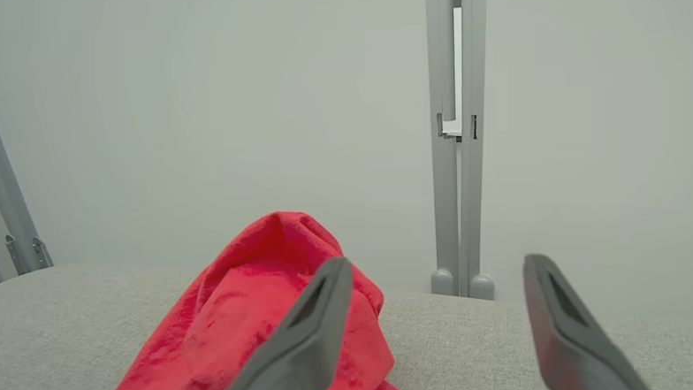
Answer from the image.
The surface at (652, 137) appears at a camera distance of 538 millimetres.
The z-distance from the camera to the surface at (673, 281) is 575 millimetres.
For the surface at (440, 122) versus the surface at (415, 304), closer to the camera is the surface at (415, 304).
